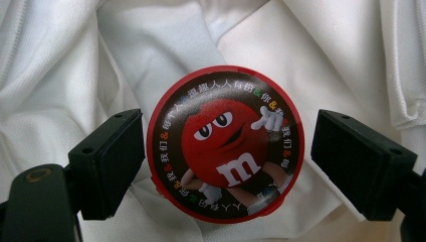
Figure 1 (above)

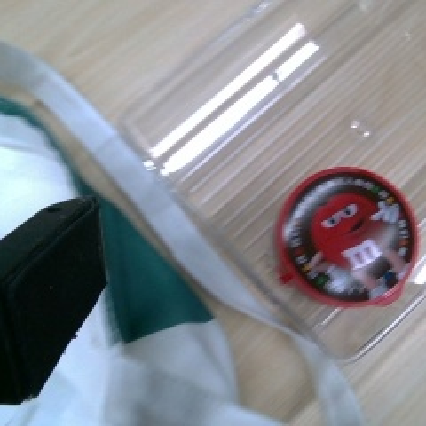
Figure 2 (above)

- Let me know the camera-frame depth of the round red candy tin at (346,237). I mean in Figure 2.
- The distance between the camera and the round red candy tin at (346,237) comes out to 17.0 cm.
